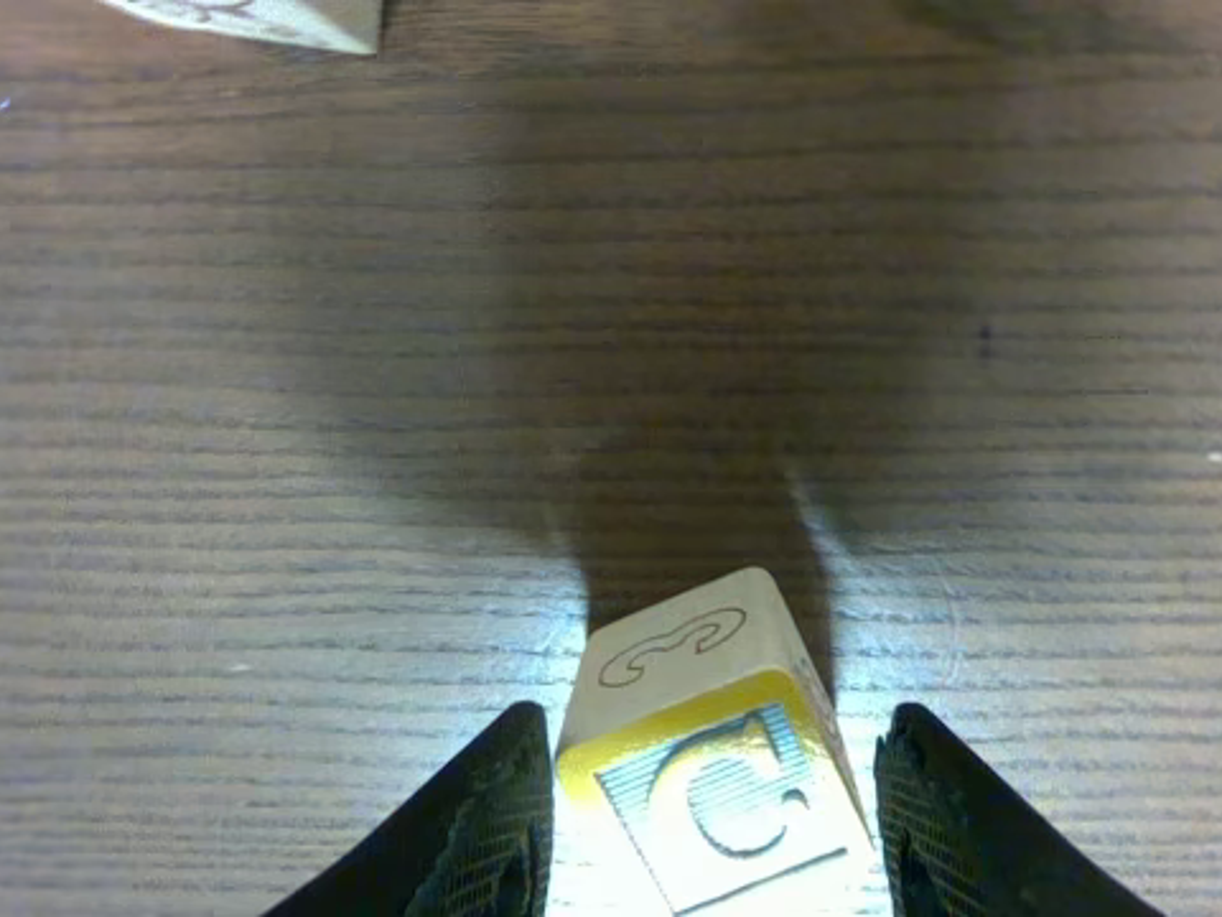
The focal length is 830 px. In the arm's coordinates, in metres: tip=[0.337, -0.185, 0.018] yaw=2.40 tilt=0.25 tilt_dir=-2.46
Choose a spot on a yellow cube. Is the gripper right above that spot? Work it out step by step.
Yellow cube: at (698, 760)
Going straight down, the gripper lands at: (700, 752)
Gap right in the picture ≈ -0.001 m
Gap up in the picture ≈ 0.001 m
Picture right, in the arm's axes = (cos(yaw), sin(yaw)) = (cos(2.40), sin(2.40)) = (-0.737, 0.675)
Picture up, in the arm's axes = (-sin(yaw), cos(yaw)) = (-0.675, -0.737)
Move = gap right × picture right + gap up × picture up = -0.001 × (-0.737, 0.675) + 0.001 × (-0.675, -0.737) = (0.000, -0.001) m
Target = tip + move = (0.337, -0.185) + (0.000, -0.001) = (0.337, -0.186) m
Distance to move = √(0.000² + (-0.001)²) = 0.001 m
Lined up (within 0.02 m)? 0.001 < 0.02, so yes
